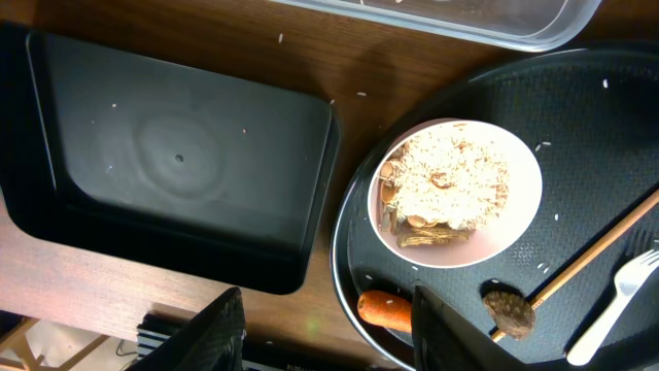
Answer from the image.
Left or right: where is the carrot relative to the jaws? right
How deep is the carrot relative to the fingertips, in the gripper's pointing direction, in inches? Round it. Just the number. 7
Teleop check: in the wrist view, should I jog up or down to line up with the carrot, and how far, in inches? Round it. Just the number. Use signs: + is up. -7
